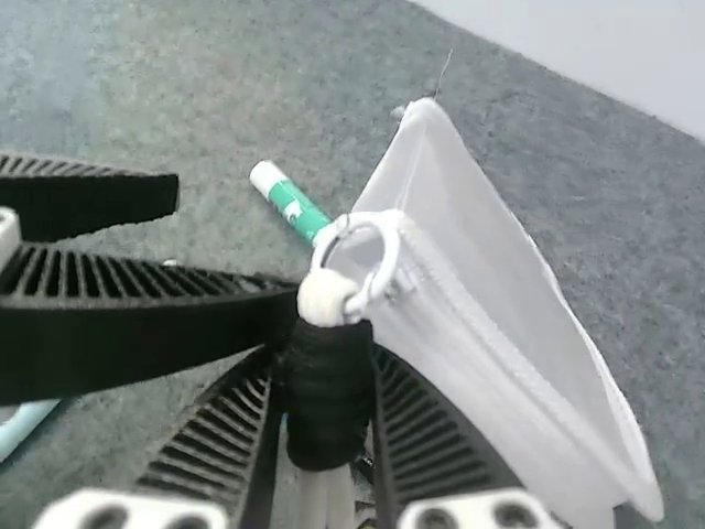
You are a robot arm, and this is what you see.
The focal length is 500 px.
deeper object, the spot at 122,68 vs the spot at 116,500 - the spot at 122,68
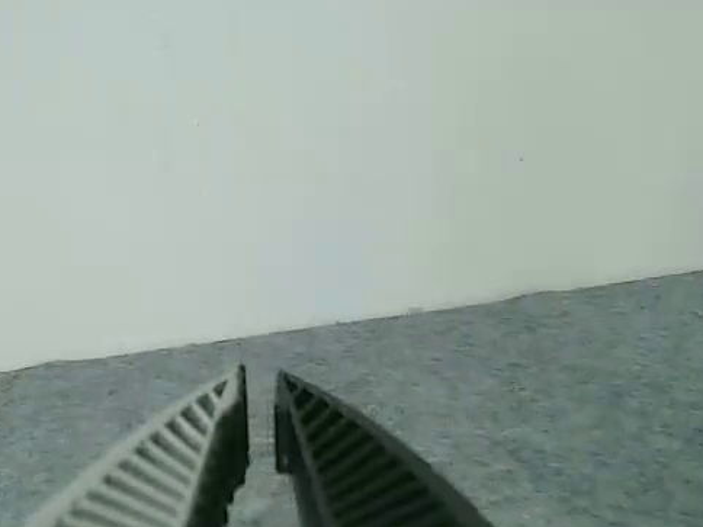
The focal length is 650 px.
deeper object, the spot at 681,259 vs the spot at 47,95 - the spot at 681,259
